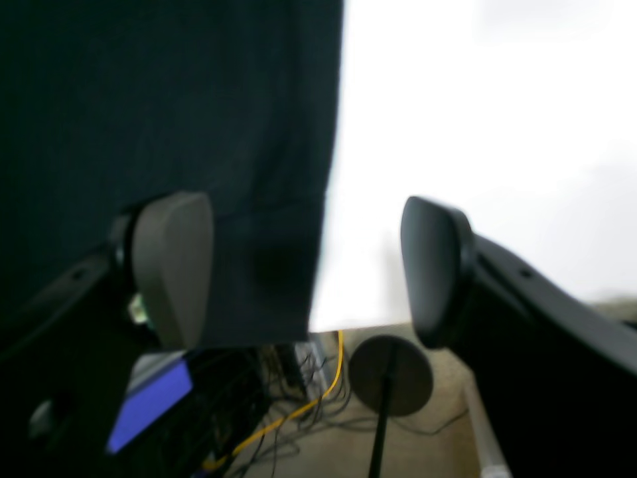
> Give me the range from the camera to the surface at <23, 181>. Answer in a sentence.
From where the picture was taken, the surface at <23, 181> is about 243 millimeters away.
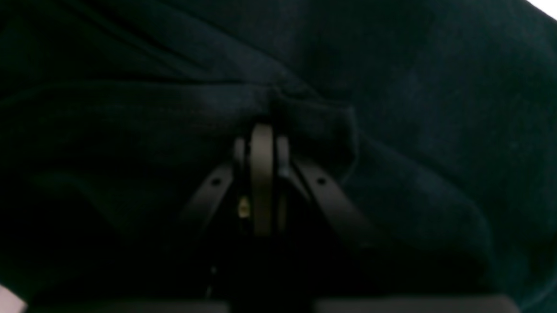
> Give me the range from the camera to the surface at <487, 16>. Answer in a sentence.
From where the picture was taken, the surface at <487, 16> is about 121 millimeters away.
